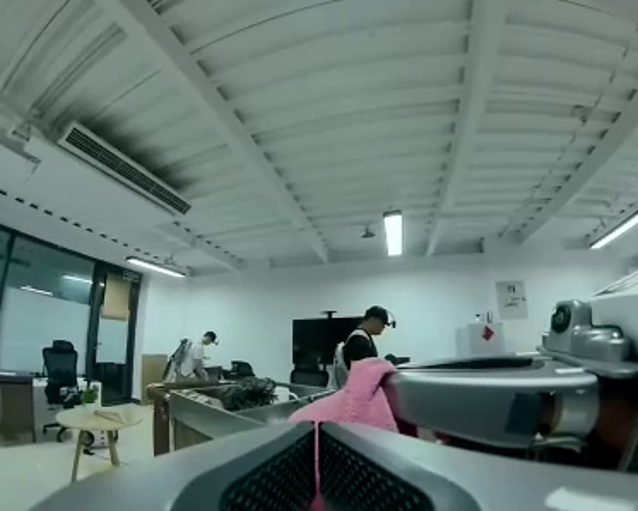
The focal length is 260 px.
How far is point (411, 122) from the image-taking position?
213.2 centimetres

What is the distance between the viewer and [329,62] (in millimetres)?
1643

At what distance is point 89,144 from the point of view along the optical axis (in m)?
1.740

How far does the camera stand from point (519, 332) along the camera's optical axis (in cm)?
309.7

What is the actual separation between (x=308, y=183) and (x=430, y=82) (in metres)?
1.539

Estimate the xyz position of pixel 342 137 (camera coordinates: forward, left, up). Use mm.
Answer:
(2287, -217, 1078)

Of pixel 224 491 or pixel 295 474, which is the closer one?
pixel 224 491

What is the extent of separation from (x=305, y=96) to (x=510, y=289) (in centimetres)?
374.9

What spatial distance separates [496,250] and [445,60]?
121.87 inches

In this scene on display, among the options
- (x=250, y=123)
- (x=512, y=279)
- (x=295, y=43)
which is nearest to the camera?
(x=295, y=43)

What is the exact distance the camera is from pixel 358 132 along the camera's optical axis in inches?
88.49

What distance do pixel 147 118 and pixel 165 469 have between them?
2480 millimetres

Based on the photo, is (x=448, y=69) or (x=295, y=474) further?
(x=448, y=69)

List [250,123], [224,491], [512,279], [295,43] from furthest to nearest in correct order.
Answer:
[512,279]
[250,123]
[295,43]
[224,491]

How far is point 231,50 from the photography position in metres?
1.476

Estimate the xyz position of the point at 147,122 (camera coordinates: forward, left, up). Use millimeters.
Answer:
(1804, 1384, 1126)

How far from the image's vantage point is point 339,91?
1.865 metres

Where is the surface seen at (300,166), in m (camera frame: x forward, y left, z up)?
(2.594, 0.188, 0.907)

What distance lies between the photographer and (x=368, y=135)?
2281mm

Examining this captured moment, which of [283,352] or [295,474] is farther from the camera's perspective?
[283,352]

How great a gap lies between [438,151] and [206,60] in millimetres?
2179

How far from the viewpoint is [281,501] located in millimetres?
70

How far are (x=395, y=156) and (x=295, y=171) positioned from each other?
103.2cm
